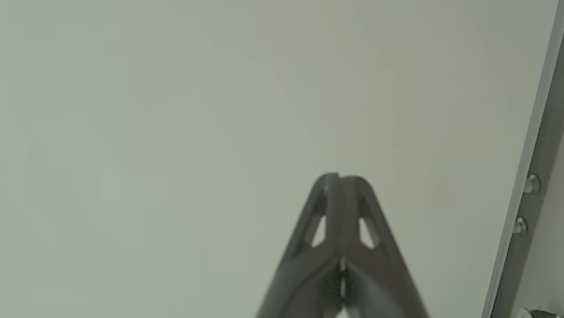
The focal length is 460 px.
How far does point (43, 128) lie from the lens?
67.8 centimetres

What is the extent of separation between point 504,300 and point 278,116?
25.36 inches

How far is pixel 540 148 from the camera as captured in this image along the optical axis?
0.801 meters

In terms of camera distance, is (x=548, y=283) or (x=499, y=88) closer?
(x=499, y=88)

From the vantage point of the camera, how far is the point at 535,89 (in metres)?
0.671

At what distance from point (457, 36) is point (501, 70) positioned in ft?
0.304

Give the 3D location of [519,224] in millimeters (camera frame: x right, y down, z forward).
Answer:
(452, 125, 836)

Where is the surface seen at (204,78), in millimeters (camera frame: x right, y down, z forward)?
(-108, -113, 656)

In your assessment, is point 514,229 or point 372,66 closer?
point 372,66

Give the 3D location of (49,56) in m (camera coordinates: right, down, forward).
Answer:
(-0.305, -0.135, 0.631)

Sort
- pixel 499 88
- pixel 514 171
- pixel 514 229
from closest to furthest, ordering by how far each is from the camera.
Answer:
pixel 499 88 < pixel 514 171 < pixel 514 229

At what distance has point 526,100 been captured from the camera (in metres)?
0.681

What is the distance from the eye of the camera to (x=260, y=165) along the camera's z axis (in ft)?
2.374

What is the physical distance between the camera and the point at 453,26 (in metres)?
0.625

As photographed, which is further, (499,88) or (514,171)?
(514,171)

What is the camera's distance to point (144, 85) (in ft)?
2.151

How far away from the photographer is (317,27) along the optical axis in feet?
2.055

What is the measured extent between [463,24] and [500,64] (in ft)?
0.291

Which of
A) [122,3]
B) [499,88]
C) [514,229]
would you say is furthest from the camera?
[514,229]

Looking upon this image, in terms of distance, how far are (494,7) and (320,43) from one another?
24.9 cm

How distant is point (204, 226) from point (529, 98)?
1.832ft

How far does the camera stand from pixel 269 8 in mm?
614

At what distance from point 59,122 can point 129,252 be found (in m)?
0.244
